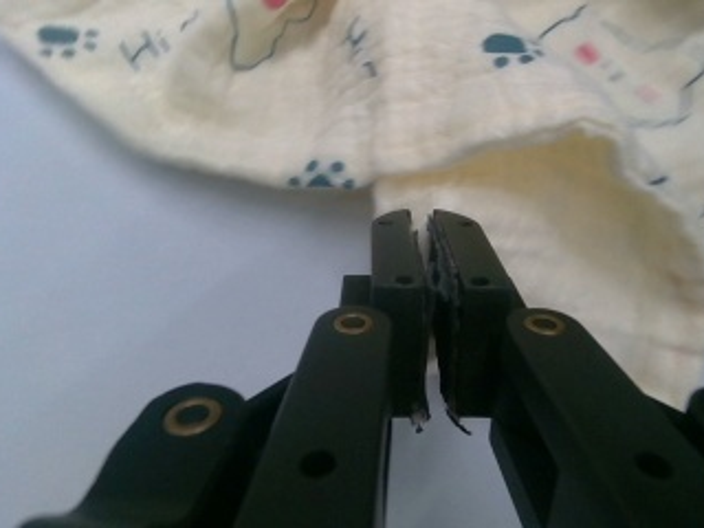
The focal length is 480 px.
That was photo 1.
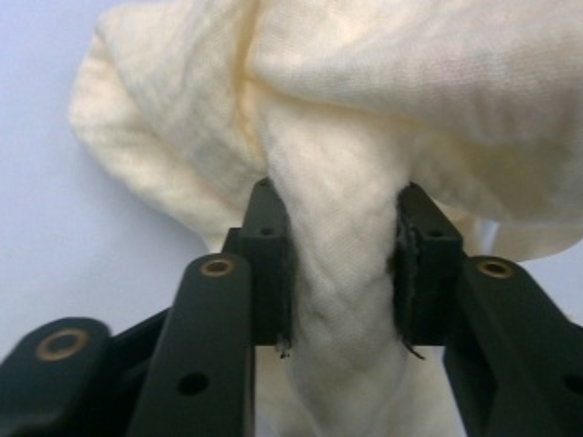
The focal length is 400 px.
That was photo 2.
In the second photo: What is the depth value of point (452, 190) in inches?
4.1
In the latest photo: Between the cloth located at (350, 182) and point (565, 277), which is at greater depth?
point (565, 277)
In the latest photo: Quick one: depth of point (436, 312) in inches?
3.2
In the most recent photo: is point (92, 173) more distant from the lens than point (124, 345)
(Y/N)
Y
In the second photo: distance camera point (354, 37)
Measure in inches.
3.6
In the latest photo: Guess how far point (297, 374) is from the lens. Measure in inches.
3.8
